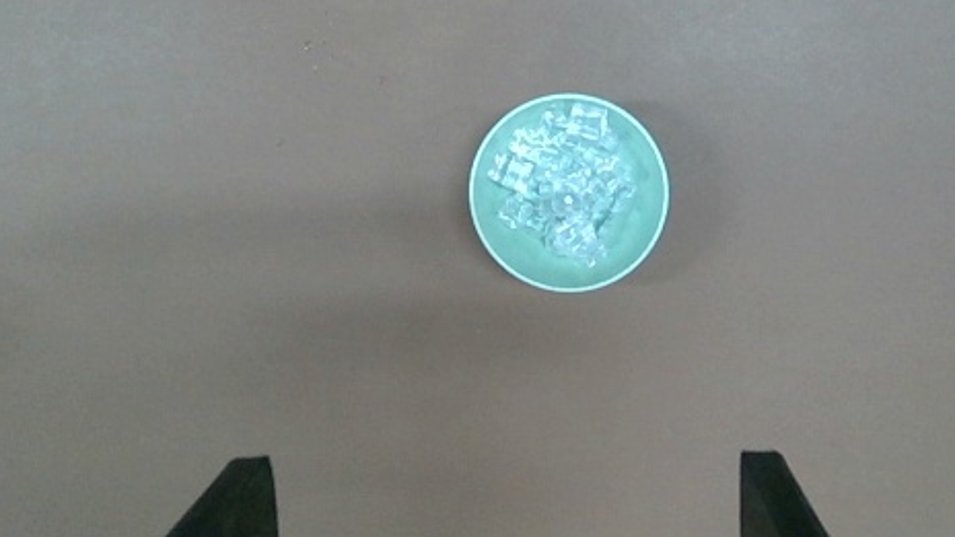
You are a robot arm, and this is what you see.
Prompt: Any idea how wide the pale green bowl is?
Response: 13 centimeters

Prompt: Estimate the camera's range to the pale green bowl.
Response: 56 centimeters

